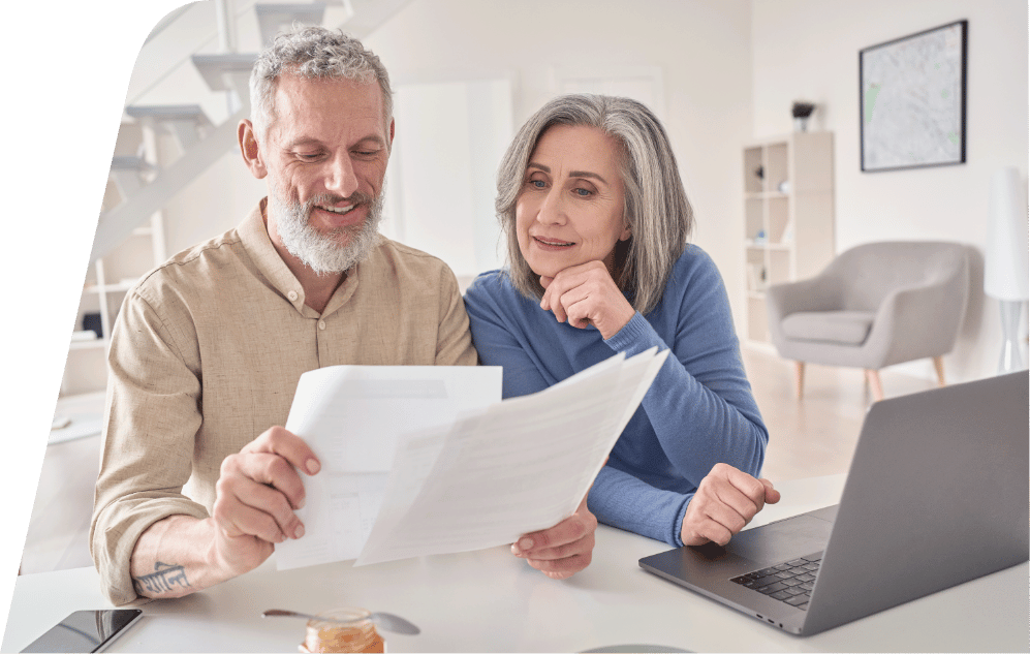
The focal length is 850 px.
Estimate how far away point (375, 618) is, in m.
0.768
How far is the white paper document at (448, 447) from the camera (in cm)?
77.1
